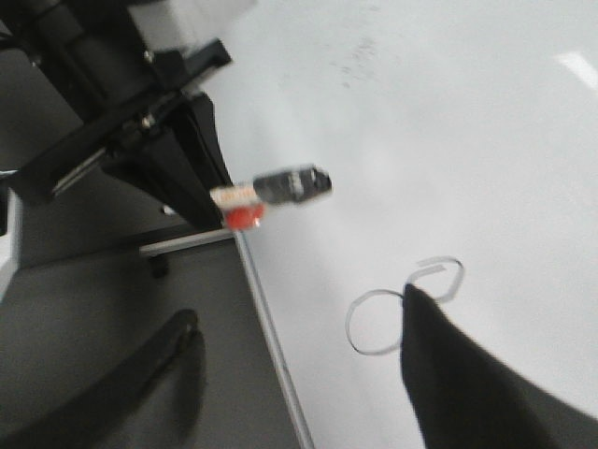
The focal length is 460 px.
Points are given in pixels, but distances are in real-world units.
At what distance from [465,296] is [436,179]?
0.099 meters

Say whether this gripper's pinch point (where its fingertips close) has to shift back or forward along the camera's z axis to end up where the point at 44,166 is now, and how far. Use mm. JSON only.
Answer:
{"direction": "forward", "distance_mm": 102}

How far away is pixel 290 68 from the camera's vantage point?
1.759 ft

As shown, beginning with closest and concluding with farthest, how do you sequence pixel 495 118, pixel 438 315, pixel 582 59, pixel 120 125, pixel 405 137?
pixel 438 315 → pixel 120 125 → pixel 582 59 → pixel 495 118 → pixel 405 137

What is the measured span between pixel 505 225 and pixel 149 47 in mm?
271

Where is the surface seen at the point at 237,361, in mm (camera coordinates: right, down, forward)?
(-152, 384, 1202)

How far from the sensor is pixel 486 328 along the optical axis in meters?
0.344

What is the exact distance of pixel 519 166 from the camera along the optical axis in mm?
340

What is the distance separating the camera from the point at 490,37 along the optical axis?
1.196ft

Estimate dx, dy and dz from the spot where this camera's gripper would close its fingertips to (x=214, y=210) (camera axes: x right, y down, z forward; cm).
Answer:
(-5.1, -3.4, 15.6)

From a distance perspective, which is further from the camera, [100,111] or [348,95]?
[348,95]

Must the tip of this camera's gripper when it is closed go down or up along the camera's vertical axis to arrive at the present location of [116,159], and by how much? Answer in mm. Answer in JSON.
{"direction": "up", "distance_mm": 61}

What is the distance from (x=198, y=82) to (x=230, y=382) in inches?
40.50

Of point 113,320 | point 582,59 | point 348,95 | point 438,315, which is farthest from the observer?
point 113,320

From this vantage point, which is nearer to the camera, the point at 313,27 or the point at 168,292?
the point at 313,27

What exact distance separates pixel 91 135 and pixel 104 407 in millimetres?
187

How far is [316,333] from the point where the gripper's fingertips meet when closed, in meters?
0.367

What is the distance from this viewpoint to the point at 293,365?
1.597 feet

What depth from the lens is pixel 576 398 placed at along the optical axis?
0.959 ft

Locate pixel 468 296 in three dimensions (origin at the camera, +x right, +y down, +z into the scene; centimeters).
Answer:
(13.4, 6.4, 35.8)

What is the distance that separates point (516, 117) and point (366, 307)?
0.205 m

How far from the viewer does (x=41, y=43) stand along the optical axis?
0.232 m

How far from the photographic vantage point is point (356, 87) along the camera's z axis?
461 millimetres

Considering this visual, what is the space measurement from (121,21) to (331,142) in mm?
279

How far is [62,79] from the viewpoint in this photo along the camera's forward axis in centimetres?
24.0

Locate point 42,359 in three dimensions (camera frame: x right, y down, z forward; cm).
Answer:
(-63.5, 36.5, 116.3)

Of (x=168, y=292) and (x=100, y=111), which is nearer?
(x=100, y=111)
